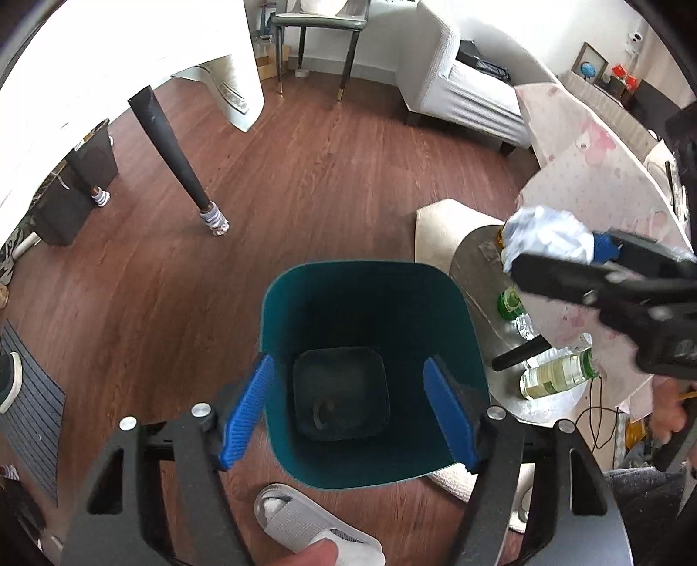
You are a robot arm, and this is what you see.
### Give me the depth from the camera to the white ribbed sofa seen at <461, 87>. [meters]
~0.753 m

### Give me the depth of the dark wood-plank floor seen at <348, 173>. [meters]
~0.778 m

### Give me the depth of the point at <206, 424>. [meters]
~0.065 m

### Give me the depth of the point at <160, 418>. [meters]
~0.397 m

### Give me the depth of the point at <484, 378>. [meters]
~0.244 m

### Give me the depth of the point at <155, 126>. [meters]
~0.290 m

